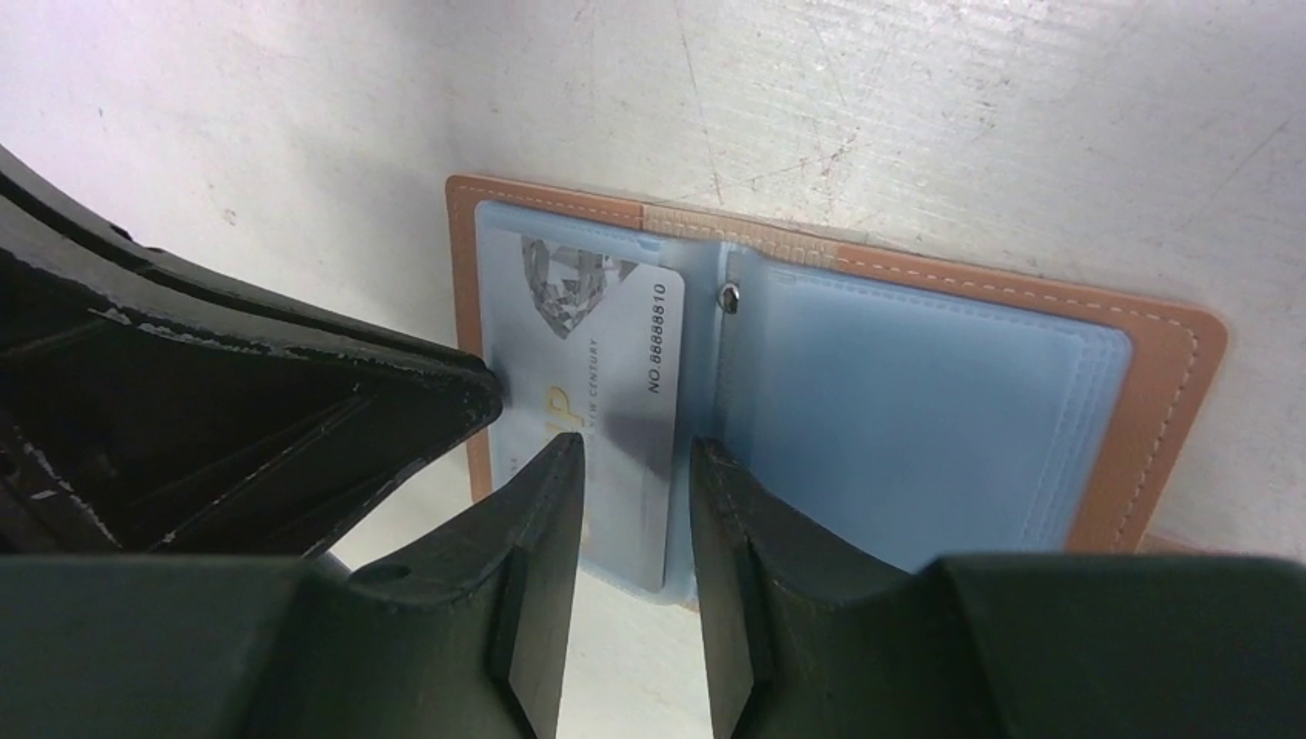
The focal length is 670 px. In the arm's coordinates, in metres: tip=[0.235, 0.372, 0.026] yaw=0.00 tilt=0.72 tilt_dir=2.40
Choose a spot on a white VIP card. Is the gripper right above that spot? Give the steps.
White VIP card: pixel (582, 308)
Spot straight below the gripper: (648, 438)
Offset right in the image ≈ -0.018 m
Offset up in the image ≈ 0.028 m
Image right, in the arm's axes = (cos(yaw), sin(yaw)) = (cos(0.00), sin(0.00)) = (1.000, 0.000)
Image up, in the arm's axes = (-sin(yaw), cos(yaw)) = (0.000, 1.000)
Move = offset right * image right + offset up * image up = -0.018 * (1.000, 0.000) + 0.028 * (0.000, 1.000) = (-0.018, 0.028) m
Goal = tip + move = (0.235, 0.372) + (-0.018, 0.028) = (0.217, 0.400) m
Distance to move = sqrt((-0.018)^2 + 0.028^2) = 0.033 m
Lined up (within 0.02 m)? 0.033 >= 0.02, so no
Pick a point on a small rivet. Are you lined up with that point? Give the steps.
Small rivet: pixel (727, 299)
Spot straight below the gripper: (648, 438)
Offset right in the image ≈ 0.015 m
Offset up in the image ≈ 0.034 m
Image right, in the arm's axes = (cos(yaw), sin(yaw)) = (cos(0.00), sin(0.00)) = (1.000, 0.000)
Image up, in the arm's axes = (-sin(yaw), cos(yaw)) = (0.000, 1.000)
Move = offset right * image right + offset up * image up = 0.015 * (1.000, 0.000) + 0.034 * (0.000, 1.000) = (0.015, 0.034) m
Goal = tip + move = (0.235, 0.372) + (0.015, 0.034) = (0.250, 0.406) m
Distance to move = sqrt(0.015^2 + 0.034^2) = 0.037 m
Lined up (within 0.02 m)? 0.037 >= 0.02, so no
